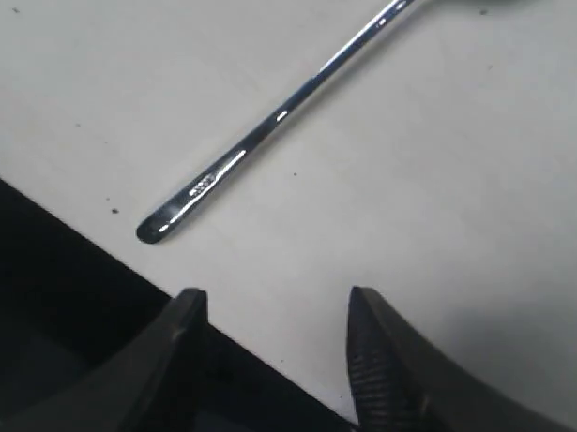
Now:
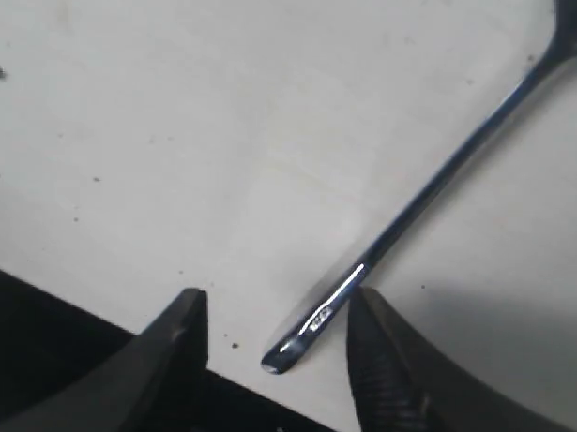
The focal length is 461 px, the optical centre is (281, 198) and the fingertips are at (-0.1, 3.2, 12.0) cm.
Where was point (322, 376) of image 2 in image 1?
[192, 252]
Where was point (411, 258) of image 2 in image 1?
[289, 147]
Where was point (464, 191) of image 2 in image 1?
[341, 92]
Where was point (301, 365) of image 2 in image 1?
[174, 238]
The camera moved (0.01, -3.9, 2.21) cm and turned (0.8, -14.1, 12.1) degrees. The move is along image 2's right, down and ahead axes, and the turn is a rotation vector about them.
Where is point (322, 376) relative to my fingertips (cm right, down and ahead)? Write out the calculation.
Match in image 1: (192, 252)
Lens distortion: small
Corrected for the turn = (192, 252) rotated by (-0.8, 14.1, -12.1) degrees = (319, 263)
Parallax in y = 263 - 376 = -113 px
Pixels from centre = 263 - 198 = 65 px
Depth = (focal length * move down - pixels from centre * move ahead) / parallax = (461 * (-3.9) - 65 * 2.21) / (-113) = (-1797.9 - 143.65) / (-113) = -1941.55 / (-113) = 17.2 cm
Right of the camera = (x - centre x) * depth / focal length = (322 - 281) * 17.2 / 461 = 1.5 cm
Down from the camera = (y - centre y) * depth / focal length = (376 - 198) * 17.2 / 461 = 6.6 cm
Offset = (right, down, depth) - fingertips = (1.5, 6.6, 17.2) - (-0.1, 3.2, 12.0) = (1.6, 3.4, 5.2) cm
If I closed now, would that point be between the fingertips? no
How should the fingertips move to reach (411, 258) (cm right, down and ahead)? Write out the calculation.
Match in image 1: (289, 147)
Lens distortion: small
Corrected for the turn = (289, 147) rotated by (-0.8, 14.1, -12.1) degrees = (394, 139)
Parallax in y = 139 - 258 = -119 px
Pixels from centre = 139 - 198 = -59 px
Depth = (focal length * move down - pixels from centre * move ahead) / parallax = (461 * (-3.9) - (-59) * 2.21) / (-119) = (-1797.9 - (-130.39)) / (-119) = -1667.51 / (-119) = 14.0 cm
Right of the camera = (x - centre x) * depth / focal length = (411 - 281) * 14.0 / 461 = 3.9 cm
Down from the camera = (y - centre y) * depth / focal length = (258 - 198) * 14.0 / 461 = 1.8 cm
Offset = (right, down, depth) - fingertips = (3.9, 1.8, 14.0) - (-0.1, 3.2, 12.0) = (4.0, -1.4, 2.0) cm
If I closed now, would that point be between the fingertips? no
